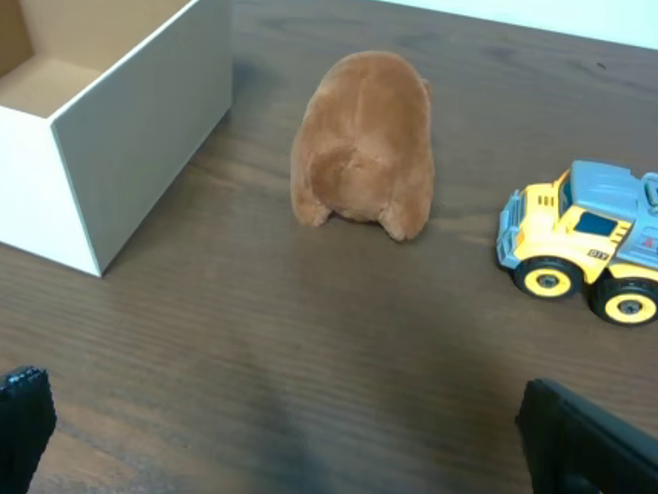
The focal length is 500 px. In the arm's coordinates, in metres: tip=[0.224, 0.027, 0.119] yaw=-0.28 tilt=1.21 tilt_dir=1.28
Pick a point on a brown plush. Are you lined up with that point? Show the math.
Brown plush: at (366, 143)
Going straight down, the gripper lands: below the picture
Gap right in the picture ≈ 0.045 m
Gap up in the picture ≈ 0.179 m
Picture right, in the arm's axes = (cos(yaw), sin(yaw)) = (cos(-0.28), sin(-0.28)) = (0.961, -0.276)
Picture up, in the arm's axes = (-sin(yaw), cos(yaw)) = (0.276, 0.961)
Move = gap right × picture right + gap up × picture up = 0.045 × (0.961, -0.276) + 0.179 × (0.276, 0.961) = (0.093, 0.160) m
Goal = tip + move = (0.224, 0.027) + (0.093, 0.160) = (0.317, 0.187) m
Distance to move = √(0.093² + 0.160²) = 0.185 m
Lined up (within 0.02 m)? 0.185 ≥ 0.02, so no
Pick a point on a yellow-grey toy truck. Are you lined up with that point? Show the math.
Yellow-grey toy truck: at (626, 239)
Going straight down, the gripper lands: below the picture
Gap right in the picture ≈ 0.171 m
Gap up in the picture ≈ 0.127 m
Picture right, in the arm's axes = (cos(yaw), sin(yaw)) = (cos(-0.28), sin(-0.28)) = (0.961, -0.276)
Picture up, in the arm's axes = (-sin(yaw), cos(yaw)) = (0.276, 0.961)
Move = gap right × picture right + gap up × picture up = 0.171 × (0.961, -0.276) + 0.127 × (0.276, 0.961) = (0.199, 0.075) m
Goal = tip + move = (0.224, 0.027) + (0.199, 0.075) = (0.423, 0.102) m
Distance to move = √(0.199² + 0.075²) = 0.213 m
Lined up (within 0.02 m)? 0.213 ≥ 0.02, so no
